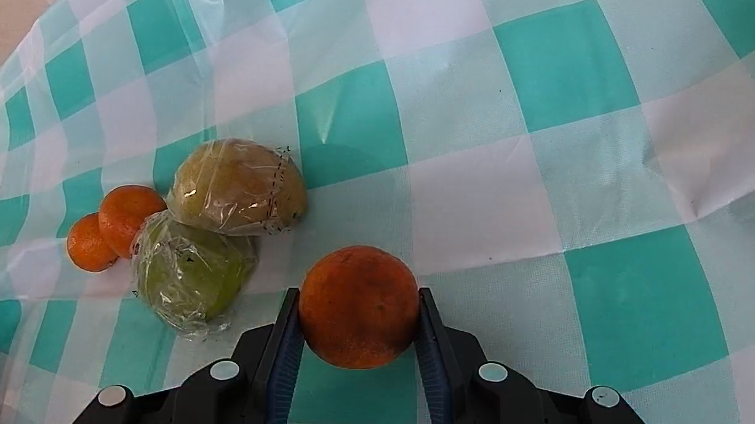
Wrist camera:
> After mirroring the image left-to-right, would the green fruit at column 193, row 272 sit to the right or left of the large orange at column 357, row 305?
right
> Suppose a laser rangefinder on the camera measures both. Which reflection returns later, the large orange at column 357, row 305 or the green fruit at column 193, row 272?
the green fruit
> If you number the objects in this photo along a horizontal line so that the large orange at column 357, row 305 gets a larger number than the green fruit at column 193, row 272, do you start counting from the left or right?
left
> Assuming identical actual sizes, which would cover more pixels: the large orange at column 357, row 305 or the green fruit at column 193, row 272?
the large orange
